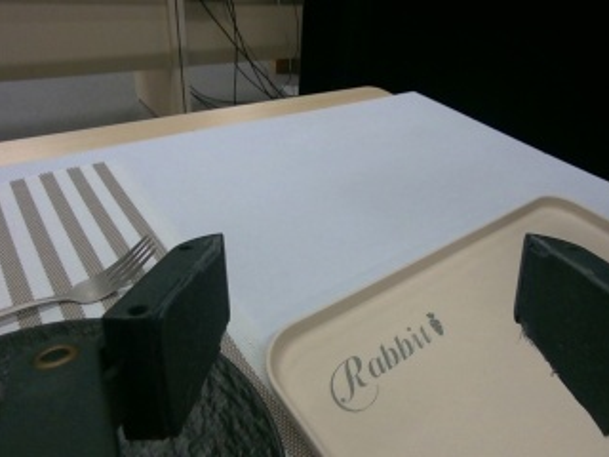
1. At what distance from the camera does the surface at (x=472, y=105) appear? Roughly is fine.
1025 millimeters.
2. I'd like the distance from the camera to the surface at (x=417, y=216). Roughly is fine.
402 millimeters.
3. Which is nearer in depth, the tray at (x=431, y=400) or the surface at (x=320, y=296)?
The tray at (x=431, y=400).
4. What distance separates the surface at (x=80, y=225) from the camera? Roughly is fine.
351 millimeters.
5. Measure how far the tray at (x=431, y=400) and the surface at (x=472, y=105) are from each other. Roughly is fine.
956 millimeters.
6. Looking at this photo, is the surface at (x=480, y=149) farther from the camera than the surface at (x=467, y=366)? Answer yes or no.
Yes.
7. What distance is the surface at (x=564, y=330) from the camera at? Roughly is fine.
78 millimeters.
